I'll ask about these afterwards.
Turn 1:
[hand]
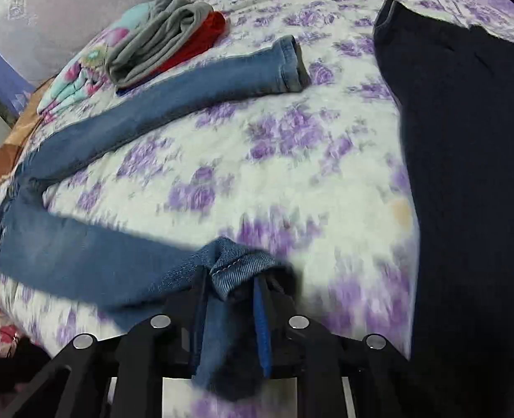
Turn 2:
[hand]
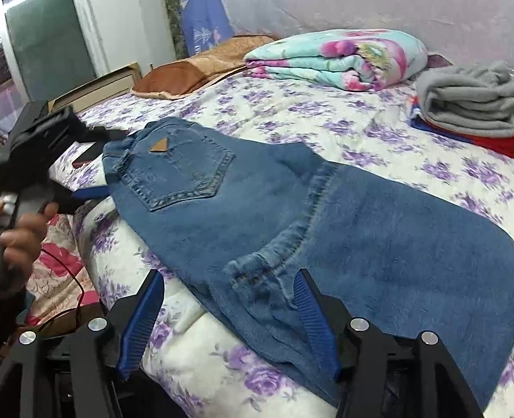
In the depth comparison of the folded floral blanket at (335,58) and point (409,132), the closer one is point (409,132).
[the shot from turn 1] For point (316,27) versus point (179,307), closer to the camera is point (179,307).
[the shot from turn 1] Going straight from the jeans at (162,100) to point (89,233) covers 17.5 cm.
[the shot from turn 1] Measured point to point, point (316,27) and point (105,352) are 41.0 cm apart.
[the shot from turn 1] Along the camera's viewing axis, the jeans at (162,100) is 27.1 cm out.
